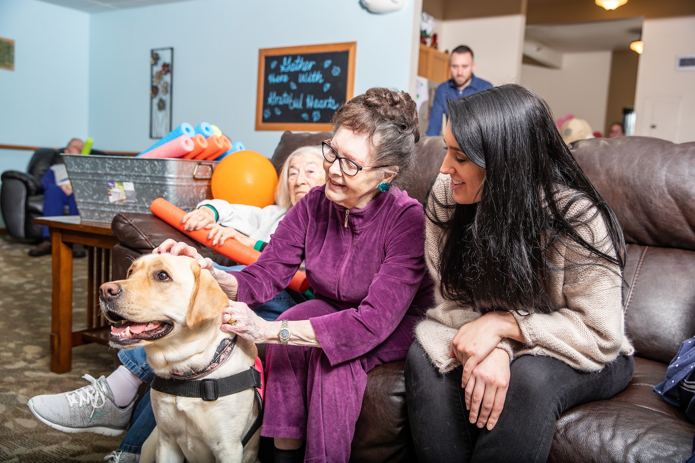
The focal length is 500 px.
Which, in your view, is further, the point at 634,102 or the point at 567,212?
the point at 634,102

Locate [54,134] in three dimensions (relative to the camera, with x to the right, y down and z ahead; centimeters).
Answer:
(-378, -126, 641)

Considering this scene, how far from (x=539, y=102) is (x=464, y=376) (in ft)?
2.08

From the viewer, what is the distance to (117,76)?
20.0 ft

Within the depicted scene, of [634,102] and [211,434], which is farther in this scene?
[634,102]

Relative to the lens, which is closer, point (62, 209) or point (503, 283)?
point (503, 283)

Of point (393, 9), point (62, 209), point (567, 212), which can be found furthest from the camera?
point (62, 209)

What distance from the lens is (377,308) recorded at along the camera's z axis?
1.22 meters

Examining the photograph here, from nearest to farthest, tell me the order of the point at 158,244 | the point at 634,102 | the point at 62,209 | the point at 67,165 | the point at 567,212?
the point at 567,212 → the point at 158,244 → the point at 67,165 → the point at 62,209 → the point at 634,102

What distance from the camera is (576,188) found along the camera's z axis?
116 centimetres

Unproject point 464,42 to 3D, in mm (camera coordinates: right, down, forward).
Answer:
(1367, -2206, 5809)

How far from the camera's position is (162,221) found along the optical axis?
1.87 metres

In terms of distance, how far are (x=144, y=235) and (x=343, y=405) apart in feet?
3.15

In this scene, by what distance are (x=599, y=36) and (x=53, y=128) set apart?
8.64m

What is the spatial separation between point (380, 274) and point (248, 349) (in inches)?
15.0

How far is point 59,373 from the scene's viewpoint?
2250mm

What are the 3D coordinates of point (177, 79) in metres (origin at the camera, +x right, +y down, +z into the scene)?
(-1.86, -1.67, 5.44)

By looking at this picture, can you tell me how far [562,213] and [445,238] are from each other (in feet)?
0.95

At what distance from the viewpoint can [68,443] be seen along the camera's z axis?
168 cm

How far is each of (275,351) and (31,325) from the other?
7.44 feet

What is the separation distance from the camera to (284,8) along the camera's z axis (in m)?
4.65

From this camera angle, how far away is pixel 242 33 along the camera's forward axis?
4.93m

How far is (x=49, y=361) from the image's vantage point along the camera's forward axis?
7.76 ft
